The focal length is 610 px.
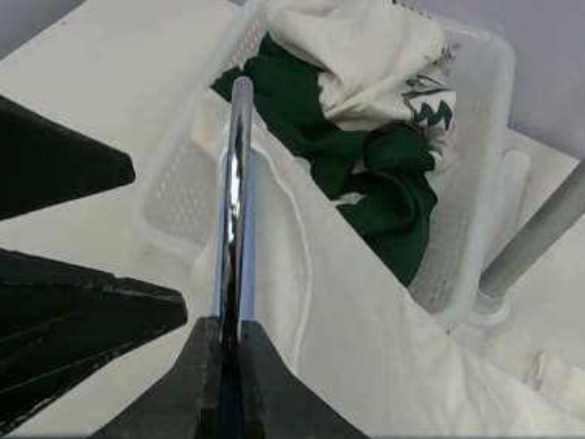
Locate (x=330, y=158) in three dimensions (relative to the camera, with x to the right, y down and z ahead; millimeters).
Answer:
(30, -50, 509)

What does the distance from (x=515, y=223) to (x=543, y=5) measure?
202 mm

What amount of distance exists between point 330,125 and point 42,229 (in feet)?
0.925

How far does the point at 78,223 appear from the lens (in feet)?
1.845

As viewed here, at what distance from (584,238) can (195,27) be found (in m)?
0.493

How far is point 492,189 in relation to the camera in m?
0.496

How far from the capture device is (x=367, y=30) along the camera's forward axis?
0.525 meters

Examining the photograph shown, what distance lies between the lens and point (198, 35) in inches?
29.23

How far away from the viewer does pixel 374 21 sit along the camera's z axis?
530 mm

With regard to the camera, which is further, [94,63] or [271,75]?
[94,63]

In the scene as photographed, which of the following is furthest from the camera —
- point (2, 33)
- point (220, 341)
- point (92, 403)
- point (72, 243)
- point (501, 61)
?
point (2, 33)

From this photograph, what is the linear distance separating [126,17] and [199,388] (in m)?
0.736

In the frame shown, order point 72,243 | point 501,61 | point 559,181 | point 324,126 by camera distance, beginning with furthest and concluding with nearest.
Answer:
point 559,181, point 501,61, point 72,243, point 324,126

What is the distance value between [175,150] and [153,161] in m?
0.022

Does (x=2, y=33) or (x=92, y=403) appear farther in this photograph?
(x=2, y=33)

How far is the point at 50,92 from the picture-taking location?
2.171 feet

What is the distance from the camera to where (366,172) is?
516mm

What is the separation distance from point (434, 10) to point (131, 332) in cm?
55.9

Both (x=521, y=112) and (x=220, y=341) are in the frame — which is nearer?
(x=220, y=341)

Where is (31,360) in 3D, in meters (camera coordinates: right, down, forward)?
(-0.080, 0.043, 0.179)

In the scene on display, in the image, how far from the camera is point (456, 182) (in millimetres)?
549

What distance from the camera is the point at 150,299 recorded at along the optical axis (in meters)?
0.191

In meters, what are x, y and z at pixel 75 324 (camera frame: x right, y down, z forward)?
(-0.066, 0.032, 0.180)
